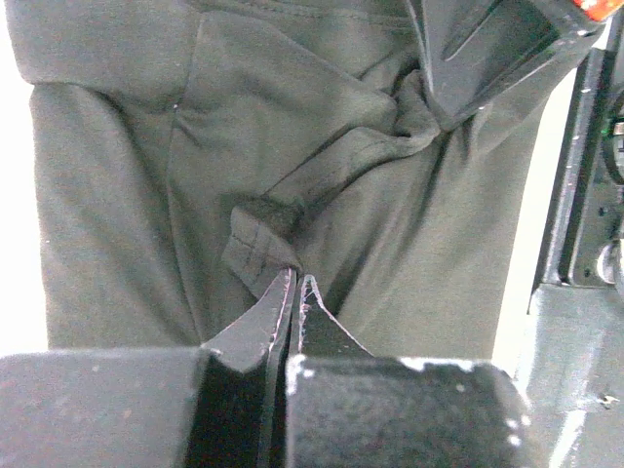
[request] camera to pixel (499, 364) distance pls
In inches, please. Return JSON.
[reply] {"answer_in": 9.7}
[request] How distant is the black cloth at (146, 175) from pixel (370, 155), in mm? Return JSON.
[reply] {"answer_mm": 100}
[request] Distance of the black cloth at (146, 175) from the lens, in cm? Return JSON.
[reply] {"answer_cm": 16.2}
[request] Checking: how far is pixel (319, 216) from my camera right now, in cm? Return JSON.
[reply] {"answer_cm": 18.0}
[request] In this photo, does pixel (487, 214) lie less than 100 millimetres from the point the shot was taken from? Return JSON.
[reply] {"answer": false}
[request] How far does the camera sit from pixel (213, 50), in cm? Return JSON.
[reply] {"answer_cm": 15.7}
